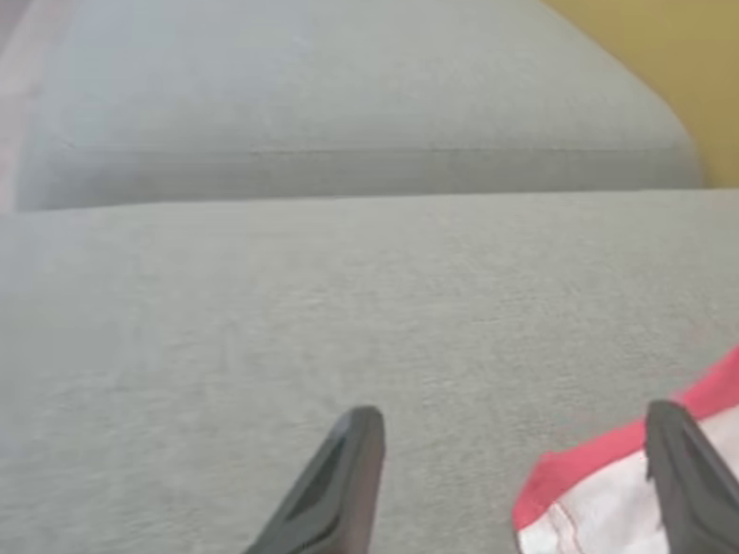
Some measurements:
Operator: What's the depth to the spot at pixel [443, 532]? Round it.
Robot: 18 centimeters.
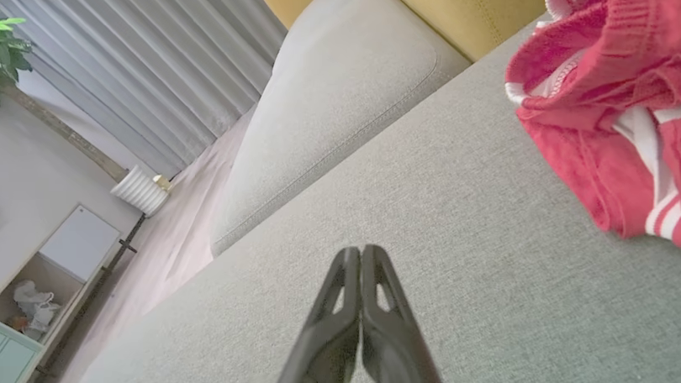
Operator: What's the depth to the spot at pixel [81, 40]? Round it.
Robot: 369 centimeters.
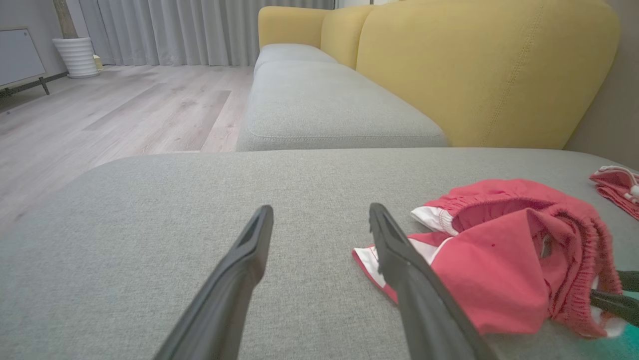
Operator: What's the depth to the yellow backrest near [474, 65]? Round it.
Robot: 62 centimeters.
